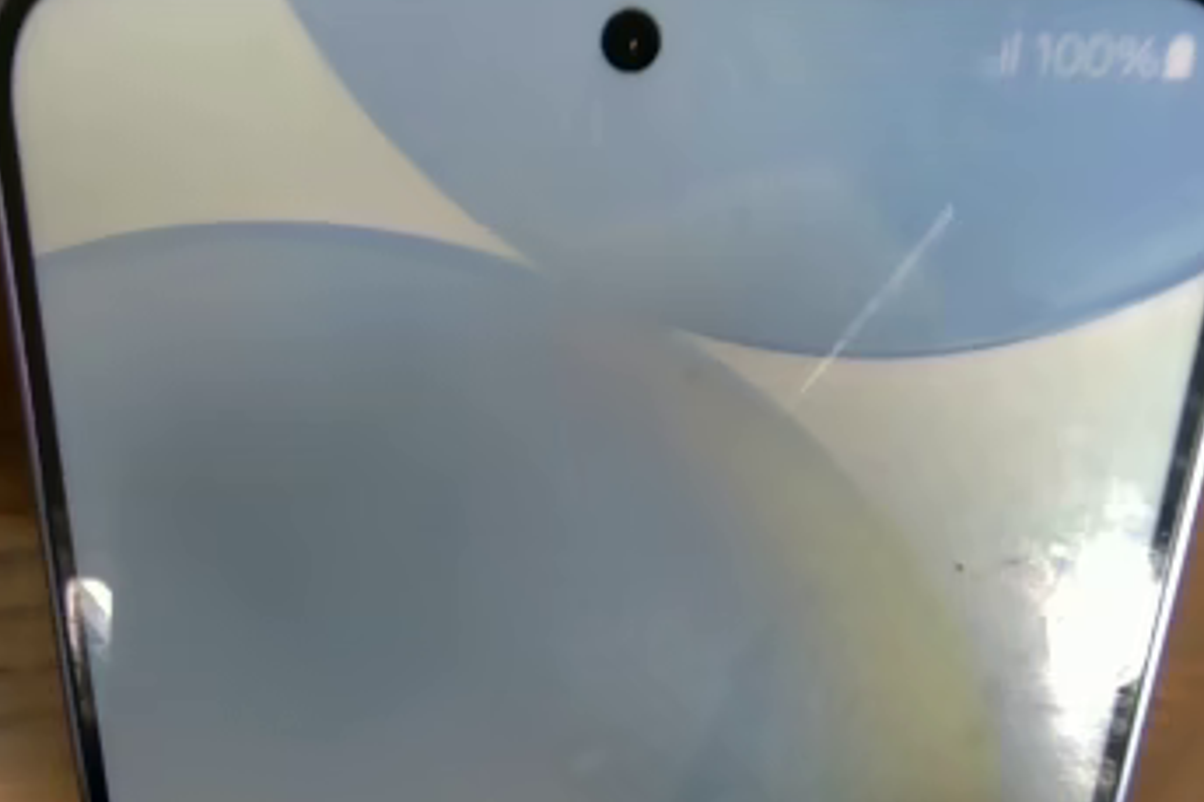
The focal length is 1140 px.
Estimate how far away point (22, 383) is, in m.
0.074
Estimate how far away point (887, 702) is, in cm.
8.1
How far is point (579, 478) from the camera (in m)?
0.076
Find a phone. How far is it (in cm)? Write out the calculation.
Location: (628, 292)
Edges: (50, 574), (1170, 574)
Apparent size = 1170 - 50 = 1120 px
Physical size ≈ 7.6 cm
Distance from the camera = focal length · physical size / apparent size = 1140 · 7.6 / 1120 = 7.7 cm
